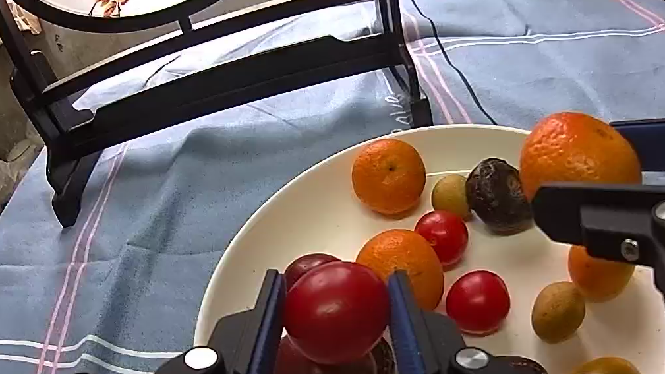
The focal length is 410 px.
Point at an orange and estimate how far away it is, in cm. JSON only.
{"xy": [393, 250], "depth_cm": 17.9}
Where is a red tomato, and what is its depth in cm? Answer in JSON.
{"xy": [338, 309], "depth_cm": 10.6}
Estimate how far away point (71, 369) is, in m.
0.204
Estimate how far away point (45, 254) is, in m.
0.293
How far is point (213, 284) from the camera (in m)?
0.198
